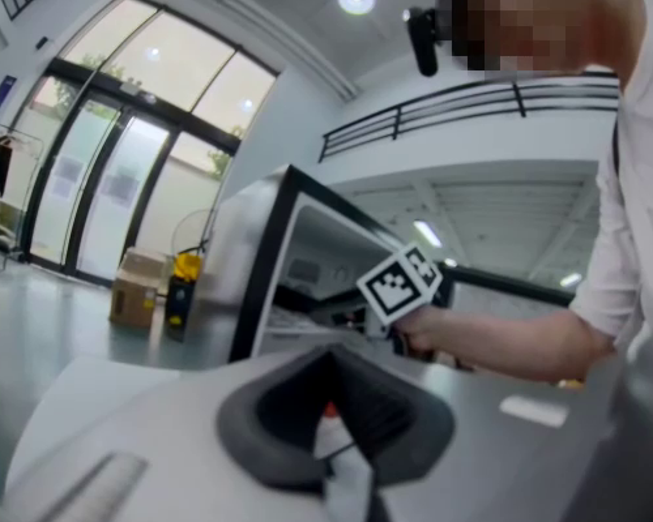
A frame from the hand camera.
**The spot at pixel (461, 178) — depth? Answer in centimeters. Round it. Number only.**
198

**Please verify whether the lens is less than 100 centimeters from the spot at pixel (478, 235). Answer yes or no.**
no

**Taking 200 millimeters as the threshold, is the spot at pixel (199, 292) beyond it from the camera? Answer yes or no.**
yes

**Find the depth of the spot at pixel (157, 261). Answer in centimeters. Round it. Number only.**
199

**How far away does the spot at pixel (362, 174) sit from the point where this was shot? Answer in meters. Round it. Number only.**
2.29

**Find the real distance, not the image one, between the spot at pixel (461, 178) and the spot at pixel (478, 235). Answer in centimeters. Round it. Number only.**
176

